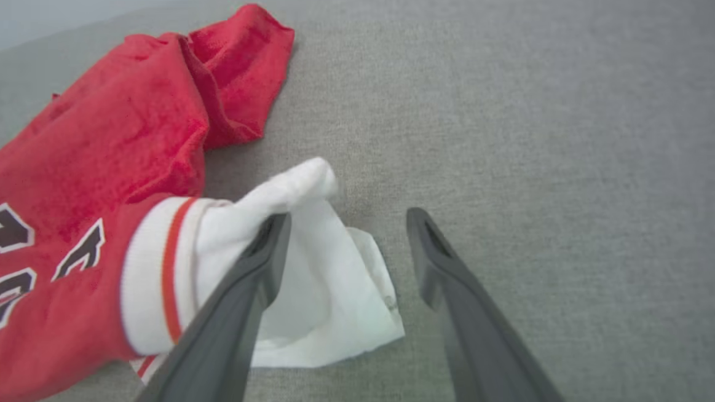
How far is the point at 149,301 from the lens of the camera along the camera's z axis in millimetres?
89

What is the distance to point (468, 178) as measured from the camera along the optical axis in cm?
15.7

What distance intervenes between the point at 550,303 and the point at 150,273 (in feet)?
0.507

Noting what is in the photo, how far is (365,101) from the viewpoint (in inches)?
7.27

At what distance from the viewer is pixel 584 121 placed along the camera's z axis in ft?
0.535

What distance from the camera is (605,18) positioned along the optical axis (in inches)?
7.65

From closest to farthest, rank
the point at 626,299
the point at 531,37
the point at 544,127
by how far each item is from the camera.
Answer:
the point at 626,299 → the point at 544,127 → the point at 531,37

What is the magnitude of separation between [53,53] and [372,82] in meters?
0.347

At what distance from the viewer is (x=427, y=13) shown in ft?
0.704

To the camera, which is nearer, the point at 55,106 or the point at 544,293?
the point at 544,293

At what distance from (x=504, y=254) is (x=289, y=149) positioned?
0.127m

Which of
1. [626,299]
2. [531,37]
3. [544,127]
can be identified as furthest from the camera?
[531,37]

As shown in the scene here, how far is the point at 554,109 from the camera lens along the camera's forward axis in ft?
0.551

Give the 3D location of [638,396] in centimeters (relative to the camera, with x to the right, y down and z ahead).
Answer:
(11.0, 7.7, 11.5)

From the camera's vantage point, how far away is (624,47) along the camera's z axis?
7.15 inches

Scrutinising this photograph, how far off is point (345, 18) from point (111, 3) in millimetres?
504

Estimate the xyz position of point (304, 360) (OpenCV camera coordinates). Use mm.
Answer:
(-23, 69, 128)

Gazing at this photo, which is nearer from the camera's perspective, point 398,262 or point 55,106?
point 398,262

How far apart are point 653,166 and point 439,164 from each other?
0.104 meters

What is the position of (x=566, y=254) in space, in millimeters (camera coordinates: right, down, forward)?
(95, 24, 138)

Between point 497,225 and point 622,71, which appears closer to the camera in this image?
point 497,225

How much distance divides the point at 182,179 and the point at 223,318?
3.37 inches

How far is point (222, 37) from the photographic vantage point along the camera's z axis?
0.598 feet
